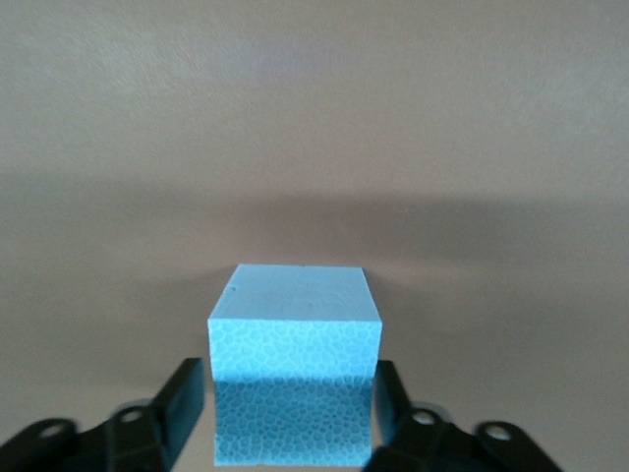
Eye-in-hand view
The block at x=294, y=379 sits 2.9cm from the gripper's fingertips.
